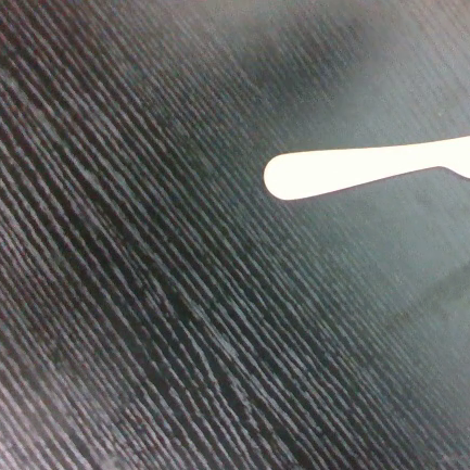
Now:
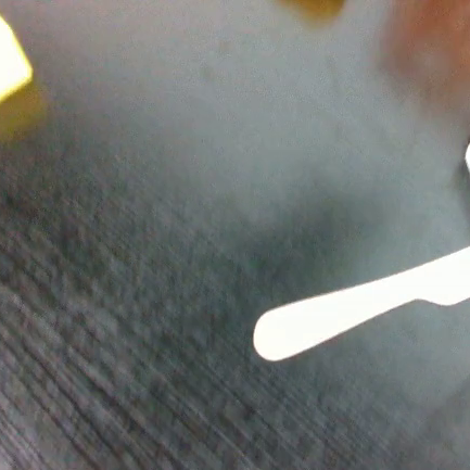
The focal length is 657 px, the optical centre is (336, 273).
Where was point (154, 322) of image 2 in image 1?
[159, 141]
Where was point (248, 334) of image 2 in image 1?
[257, 173]
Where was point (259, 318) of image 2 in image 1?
[273, 158]
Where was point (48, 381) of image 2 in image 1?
[38, 177]
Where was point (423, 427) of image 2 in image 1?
[422, 296]
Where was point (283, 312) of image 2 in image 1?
[301, 157]
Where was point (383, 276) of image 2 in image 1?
[409, 137]
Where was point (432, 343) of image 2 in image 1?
[446, 215]
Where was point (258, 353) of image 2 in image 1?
[268, 191]
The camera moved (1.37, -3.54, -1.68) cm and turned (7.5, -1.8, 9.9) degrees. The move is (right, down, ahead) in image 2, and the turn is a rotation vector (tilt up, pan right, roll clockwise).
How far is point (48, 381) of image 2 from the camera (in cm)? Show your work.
Same point in image 1: (38, 177)
Lens distortion: small
Corrected for the turn = (38, 177) rotated by (-7.5, 1.8, -9.9) degrees = (60, 314)
Disparity in y = 314 − 381 = -67 px
Pixels from centre = 314 − 273 = 41 px
Depth = (focal length × move down − pixels from centre × move ahead) ÷ disparity = (657 × (-3.54) − 41 × (-1.68)) ÷ (-67) = (-2325.78 − (-68.88)) ÷ (-67) = -2256.9 ÷ (-67) = 33.7 cm
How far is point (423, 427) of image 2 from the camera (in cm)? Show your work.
Same point in image 1: (422, 296)
Lens distortion: small
Corrected for the turn = (422, 296) rotated by (-7.5, 1.8, -9.9) degrees = (454, 366)
Disparity in y = 366 − 427 = -61 px
Pixels from centre = 366 − 273 = 93 px
Depth = (focal length × move down − pixels from centre × move ahead) ÷ disparity = (657 × (-3.54) − 93 × (-1.68)) ÷ (-61) = (-2325.78 − (-156.24)) ÷ (-61) = -2169.54 ÷ (-61) = 35.6 cm
